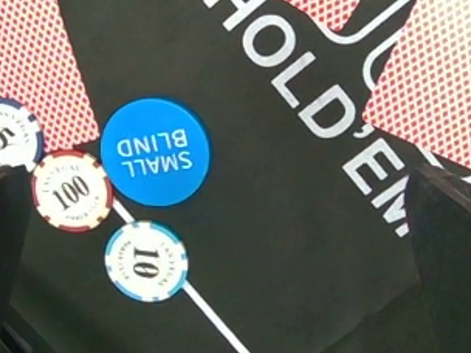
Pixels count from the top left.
<question>How wide should I open the fingers to get around the blue button? (in millimetres)</question>
<answer>50</answer>
<question>camera to the blue button distance pls
(in millimetres)</question>
<answer>301</answer>
